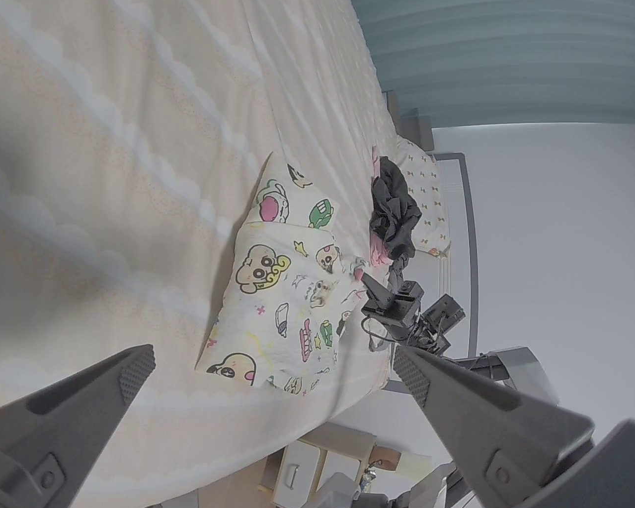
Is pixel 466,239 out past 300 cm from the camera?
No.
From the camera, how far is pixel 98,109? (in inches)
About 4.0 in.
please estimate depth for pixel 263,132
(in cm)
About 25.0 cm.
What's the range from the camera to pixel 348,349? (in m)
About 0.626 m.
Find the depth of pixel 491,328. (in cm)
About 123.1 cm.
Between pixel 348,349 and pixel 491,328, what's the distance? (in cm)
About 104.9 cm.
